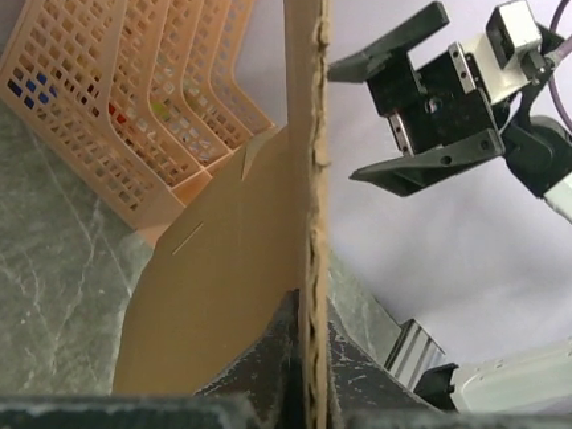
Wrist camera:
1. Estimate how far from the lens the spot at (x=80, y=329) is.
It's 0.548m away.
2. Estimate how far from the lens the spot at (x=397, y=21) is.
It's 0.828m away.
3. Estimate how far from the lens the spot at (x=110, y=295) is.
It's 0.598m away.
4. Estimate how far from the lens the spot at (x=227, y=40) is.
It's 0.867m away.
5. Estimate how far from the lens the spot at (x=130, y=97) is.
It's 0.699m away.
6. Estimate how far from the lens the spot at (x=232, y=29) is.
It's 0.858m away.
